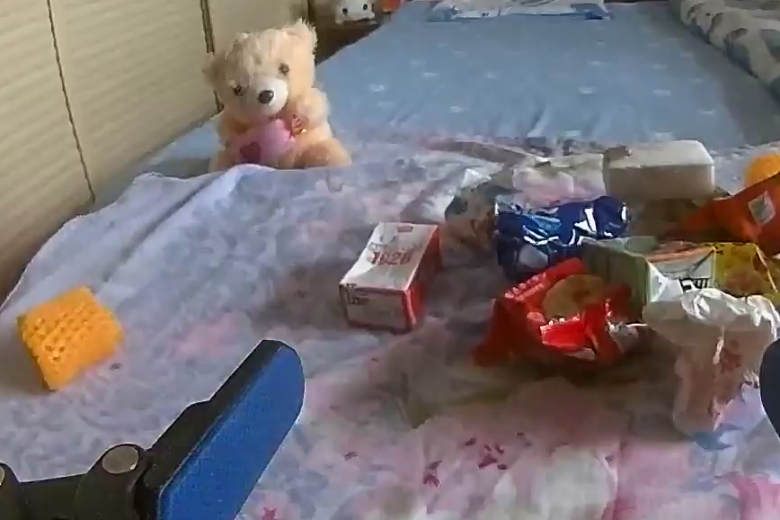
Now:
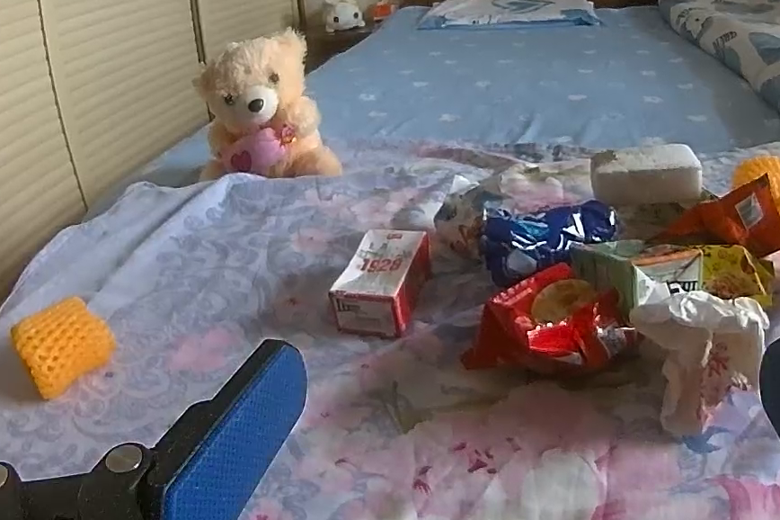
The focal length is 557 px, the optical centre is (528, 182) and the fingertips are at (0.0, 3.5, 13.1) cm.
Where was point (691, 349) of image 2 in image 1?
[703, 346]
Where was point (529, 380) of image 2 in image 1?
[541, 375]
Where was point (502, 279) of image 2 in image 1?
[514, 273]
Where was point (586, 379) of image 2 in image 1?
[597, 375]
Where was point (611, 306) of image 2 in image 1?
[623, 302]
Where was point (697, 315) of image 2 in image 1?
[710, 312]
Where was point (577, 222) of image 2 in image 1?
[589, 218]
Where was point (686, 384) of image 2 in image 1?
[697, 381]
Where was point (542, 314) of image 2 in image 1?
[554, 309]
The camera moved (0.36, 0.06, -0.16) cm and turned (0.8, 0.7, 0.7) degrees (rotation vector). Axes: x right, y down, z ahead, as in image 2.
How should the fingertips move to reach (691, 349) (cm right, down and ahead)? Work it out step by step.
Same point in image 1: (703, 346)
Lens distortion: too large to triangulate
Estimated depth ≈ 25.0 cm
Right of the camera ≈ 7.8 cm
Down from the camera ≈ 8.0 cm
Offset = (right, down, depth) − fingertips = (7.8, 8.0, 25.0) − (0.0, 3.5, 13.1) = (7.8, 4.5, 11.9) cm
Would closing now pinch that exact spot? no
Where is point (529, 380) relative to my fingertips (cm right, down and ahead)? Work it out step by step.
Same point in image 1: (541, 375)
Lens distortion: small
With the camera's turn undone = (541, 375) rotated by (-0.8, -0.7, -0.7) degrees = (537, 384)
Shift in x = 537 − 529 = 8 px, too small to triangulate
Estimated depth ≈ 29.5 cm
Right of the camera ≈ 0.1 cm
Down from the camera ≈ 10.9 cm
Offset = (right, down, depth) − fingertips = (0.1, 10.9, 29.5) − (0.0, 3.5, 13.1) = (0.1, 7.4, 16.4) cm
Would closing now pinch that exact spot? no
